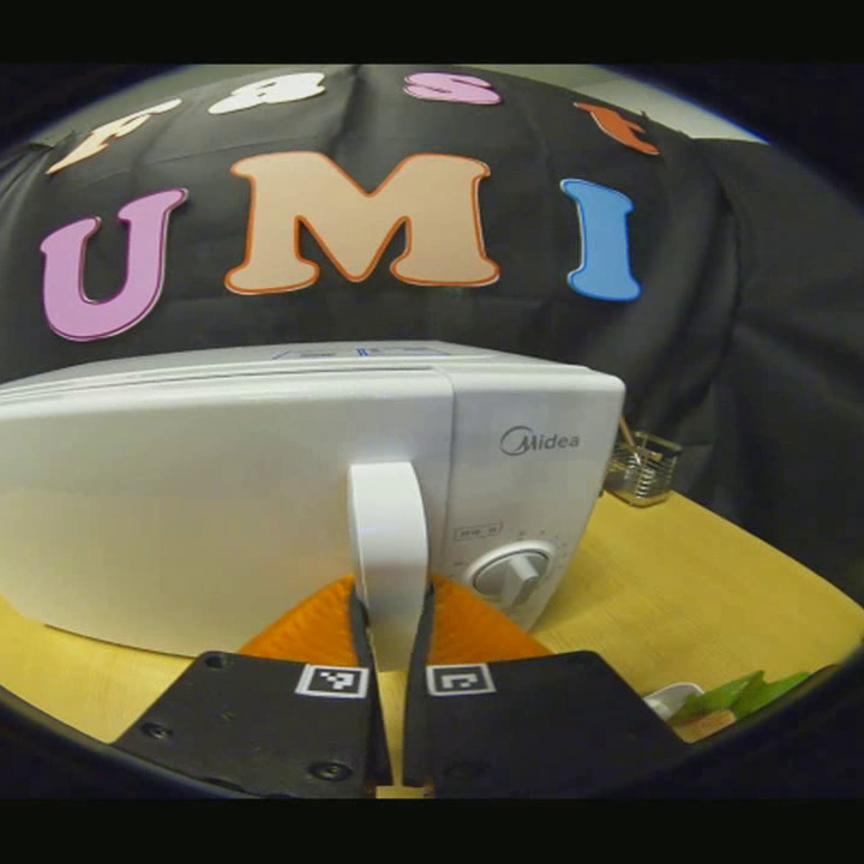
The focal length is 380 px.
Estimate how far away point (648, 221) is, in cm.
46.1
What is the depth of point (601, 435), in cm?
14.6
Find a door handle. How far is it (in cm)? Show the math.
Pixel: (388, 540)
Edges: (355, 568), (428, 561)
Span in the image = sqrt((428 - 355)^2 + (568 - 561)^2) = 73 px
Real span ≈ 2.2 cm
Distance = focal length * real span / span in the image = 380 * 2.2 / 73 = 11.5 cm
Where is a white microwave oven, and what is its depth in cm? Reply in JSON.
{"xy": [252, 505], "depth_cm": 12.9}
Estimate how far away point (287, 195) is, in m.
0.40
